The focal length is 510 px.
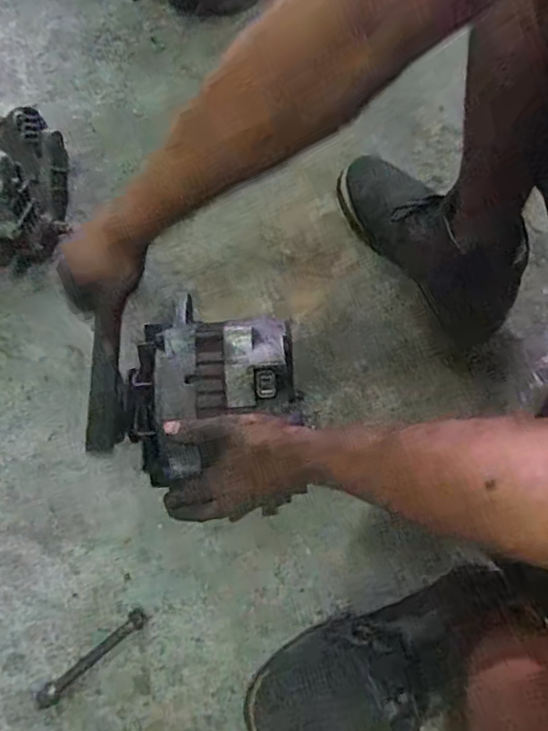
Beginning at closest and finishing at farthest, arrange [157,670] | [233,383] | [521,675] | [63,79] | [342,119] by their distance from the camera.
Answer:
[521,675] → [342,119] → [233,383] → [157,670] → [63,79]

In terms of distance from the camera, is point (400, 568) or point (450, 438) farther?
point (400, 568)

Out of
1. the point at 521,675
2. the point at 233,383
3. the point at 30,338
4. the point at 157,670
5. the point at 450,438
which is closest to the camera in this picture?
the point at 521,675

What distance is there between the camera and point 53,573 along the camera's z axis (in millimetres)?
573

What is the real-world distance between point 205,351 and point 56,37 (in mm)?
714

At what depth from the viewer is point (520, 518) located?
0.829ft

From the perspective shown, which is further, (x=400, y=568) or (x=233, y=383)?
(x=400, y=568)

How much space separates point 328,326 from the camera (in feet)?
2.253

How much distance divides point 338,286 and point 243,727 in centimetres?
52.7

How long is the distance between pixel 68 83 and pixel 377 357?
26.04 inches

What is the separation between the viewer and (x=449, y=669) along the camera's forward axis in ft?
1.447

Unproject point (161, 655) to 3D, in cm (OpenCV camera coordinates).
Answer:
(-12.5, 31.5, 55.1)

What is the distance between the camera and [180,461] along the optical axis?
47.5 cm

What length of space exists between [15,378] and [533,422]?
60.0 cm

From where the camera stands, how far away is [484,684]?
241 millimetres

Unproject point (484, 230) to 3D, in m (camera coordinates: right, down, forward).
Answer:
(0.236, -0.154, 0.594)

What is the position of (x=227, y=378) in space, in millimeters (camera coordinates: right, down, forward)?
(-45, 12, 467)

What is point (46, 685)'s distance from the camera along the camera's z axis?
534mm

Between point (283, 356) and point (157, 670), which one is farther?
point (157, 670)

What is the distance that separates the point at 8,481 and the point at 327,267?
498 mm

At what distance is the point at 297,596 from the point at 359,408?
23.1 centimetres

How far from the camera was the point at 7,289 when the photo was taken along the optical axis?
0.688 metres

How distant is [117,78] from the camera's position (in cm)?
81.0
